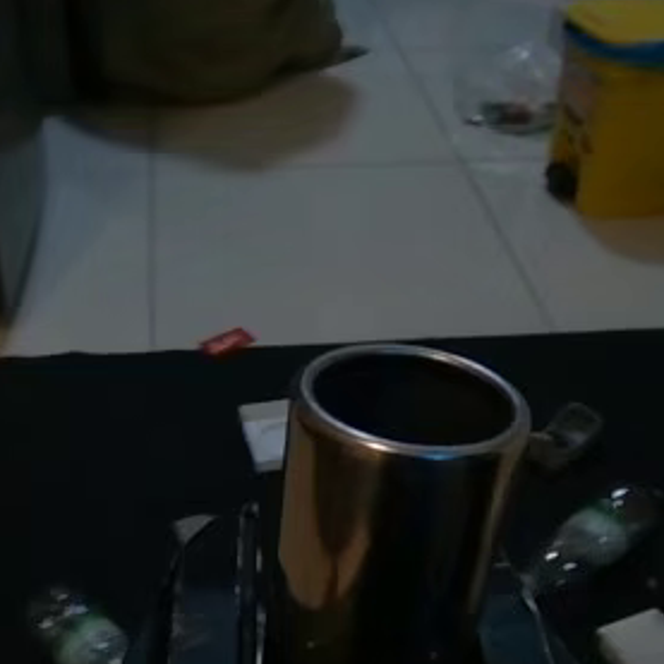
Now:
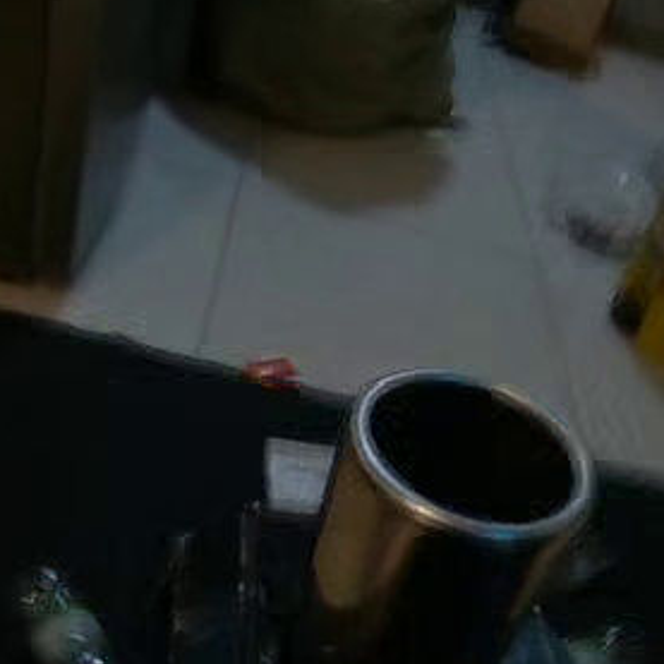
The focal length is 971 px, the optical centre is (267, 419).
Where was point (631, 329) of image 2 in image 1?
[569, 196]
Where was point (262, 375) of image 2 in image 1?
[219, 350]
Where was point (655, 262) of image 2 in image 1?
[574, 125]
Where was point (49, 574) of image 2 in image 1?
[58, 595]
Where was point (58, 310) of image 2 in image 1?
[6, 346]
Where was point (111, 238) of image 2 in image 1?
[41, 263]
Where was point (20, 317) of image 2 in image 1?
out of view
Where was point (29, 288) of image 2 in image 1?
out of view
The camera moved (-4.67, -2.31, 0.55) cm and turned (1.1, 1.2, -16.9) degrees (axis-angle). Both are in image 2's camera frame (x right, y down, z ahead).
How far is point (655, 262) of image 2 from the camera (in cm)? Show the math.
In image 1: (574, 125)
Lens distortion: small
Without the rotation = (574, 125) rotated by (-1.1, -1.2, 16.9) degrees = (619, 245)
Parallax in x = 619 - 655 = -36 px
Pixels from centre = 619 - 267 = 352 px
Depth = (focal length · move right - pixels from centre · move ahead) / parallax = (971 · (-4.67) - 352 · 0.55) / (-36) = (-4534.57 - 193.6) / (-36) = -4728.17 / (-36) = 131.3 cm
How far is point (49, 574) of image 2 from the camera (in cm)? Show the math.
In image 1: (58, 595)
Lens distortion: small
Without the rotation = (58, 595) rotated by (-1.1, -1.2, 16.9) degrees = (-9, 543)
Parallax in x = -9 - 49 = -58 px
Pixels from centre = -9 - 267 = -276 px
Depth = (focal length · move right - pixels from centre · move ahead) / parallax = (971 · (-4.67) - (-276) · 0.55) / (-58) = (-4534.57 - (-151.8)) / (-58) = -4382.77 / (-58) = 75.6 cm
